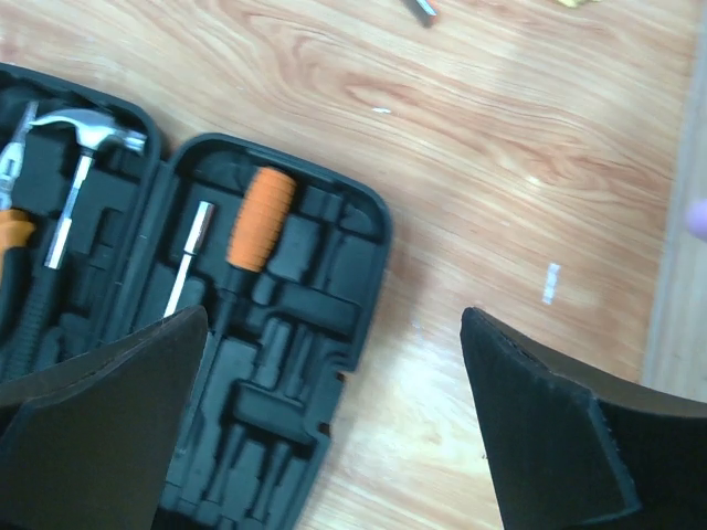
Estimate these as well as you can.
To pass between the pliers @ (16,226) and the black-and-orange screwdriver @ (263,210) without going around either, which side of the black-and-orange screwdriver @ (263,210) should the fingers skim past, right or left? left
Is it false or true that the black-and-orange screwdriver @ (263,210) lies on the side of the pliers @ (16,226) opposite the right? false
